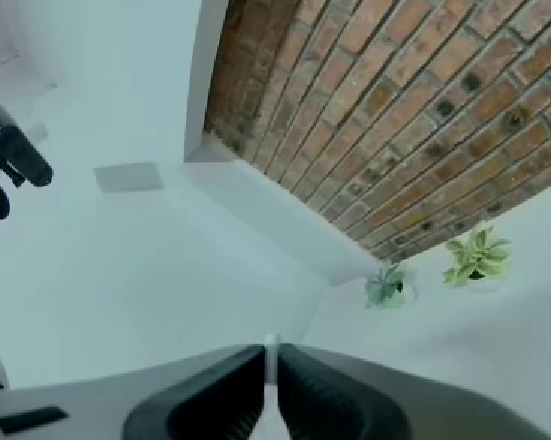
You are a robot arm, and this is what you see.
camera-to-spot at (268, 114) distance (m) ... 0.633
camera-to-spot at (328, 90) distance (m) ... 0.506
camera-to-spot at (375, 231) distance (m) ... 0.723
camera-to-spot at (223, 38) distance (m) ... 0.520
